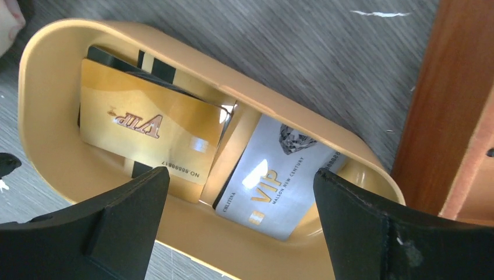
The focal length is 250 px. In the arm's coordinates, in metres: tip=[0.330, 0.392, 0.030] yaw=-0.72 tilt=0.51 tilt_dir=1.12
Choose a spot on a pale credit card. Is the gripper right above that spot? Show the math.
Pale credit card: at (266, 200)
Going straight down, the gripper lands at: (240, 169)
Gap right in the image ≈ 0.017 m
Gap up in the image ≈ -0.022 m
Image right, in the arm's axes = (cos(yaw), sin(yaw)) = (cos(-0.72), sin(-0.72)) = (0.752, -0.659)
Image up, in the arm's axes = (-sin(yaw), cos(yaw)) = (0.659, 0.752)
Move = gap right × image right + gap up × image up = 0.017 × (0.752, -0.659) + (-0.022) × (0.659, 0.752) = (-0.002, -0.028) m
Goal = tip + move = (0.330, 0.392) + (-0.002, -0.028) = (0.328, 0.364) m
Distance to move = √((-0.002)² + (-0.028)²) = 0.028 m
Lined up (within 0.02 m)? 0.028 ≥ 0.02, so no
